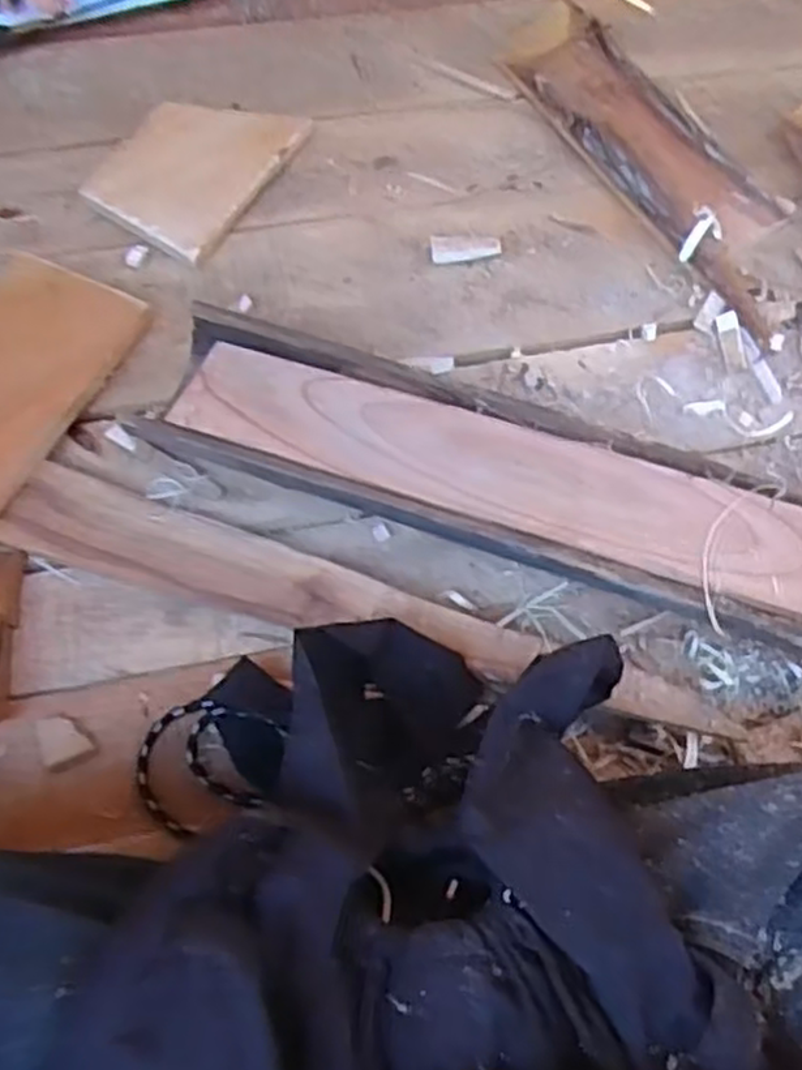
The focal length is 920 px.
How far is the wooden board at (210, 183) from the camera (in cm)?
62.8
